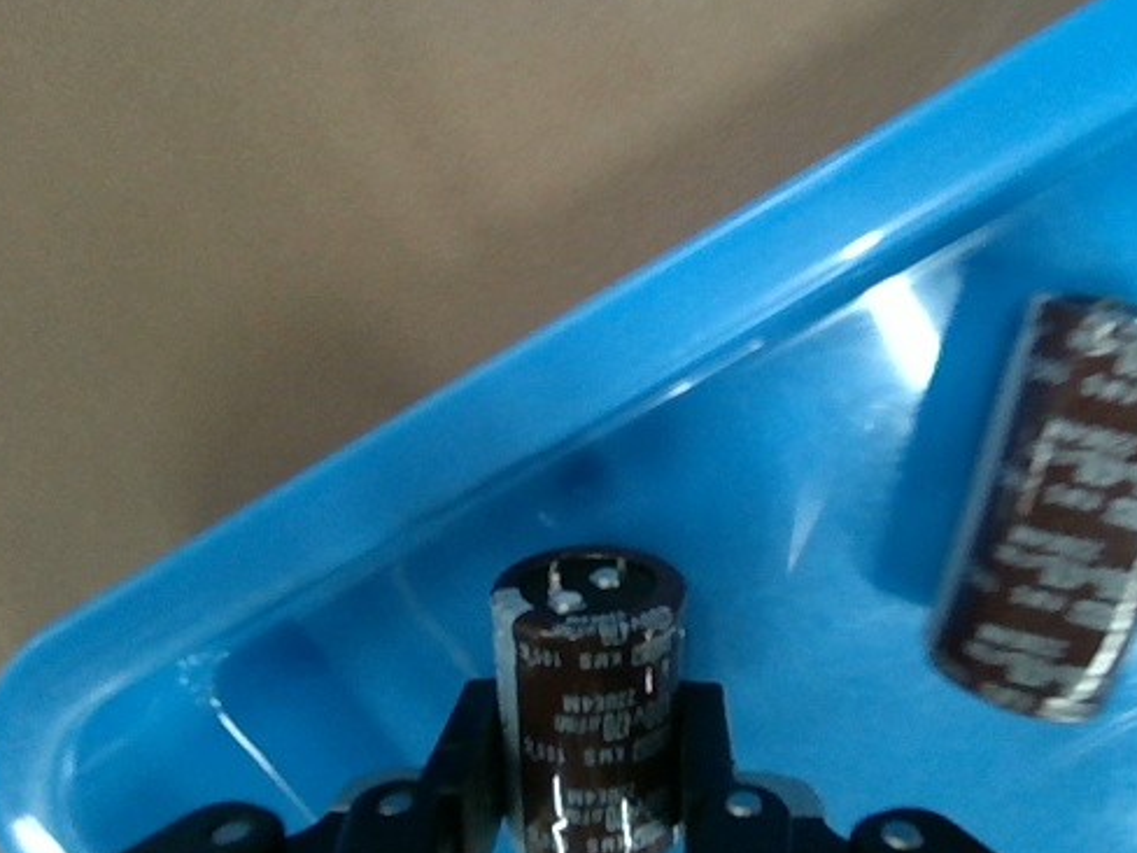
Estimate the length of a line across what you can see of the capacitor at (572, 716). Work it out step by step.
Actual size ≈ 2.6 cm
Opposite edges: (502, 716), (674, 716)
Apparent size = 674 - 502 = 172 px
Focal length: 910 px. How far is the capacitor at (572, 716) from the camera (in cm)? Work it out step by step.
Distance = focal length × actual size / apparent size = 910 × 2.6 / 172 = 13.8 cm
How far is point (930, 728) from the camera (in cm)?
16.8
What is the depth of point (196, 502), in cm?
15.3
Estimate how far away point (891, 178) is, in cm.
10.6
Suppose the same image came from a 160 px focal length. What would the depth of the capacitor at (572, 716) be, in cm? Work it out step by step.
Distance = focal length × actual size / apparent size = 160 × 2.6 / 172 = 2.4 cm
